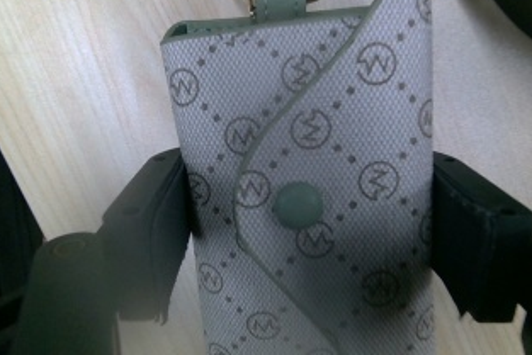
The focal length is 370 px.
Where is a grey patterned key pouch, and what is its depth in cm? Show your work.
Pixel: (299, 90)
Opposite edges: (188, 168), (431, 167)
Apparent size = √((431 - 188)² + (168 - 167)²) = 243 px
Physical size ≈ 5.3 cm
Distance from the camera = focal length × physical size / apparent size = 370 × 5.3 / 243 = 8.1 cm
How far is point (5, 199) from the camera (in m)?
0.22
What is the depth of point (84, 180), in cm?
14.7
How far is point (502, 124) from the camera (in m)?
0.12
